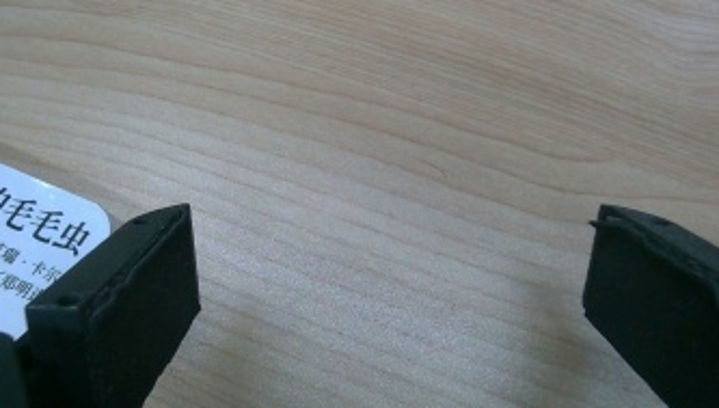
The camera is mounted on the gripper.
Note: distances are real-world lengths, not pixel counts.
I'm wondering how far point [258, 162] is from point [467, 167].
5.7 centimeters

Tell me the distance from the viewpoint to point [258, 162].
12.9 centimeters

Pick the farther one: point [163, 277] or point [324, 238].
Point [324, 238]

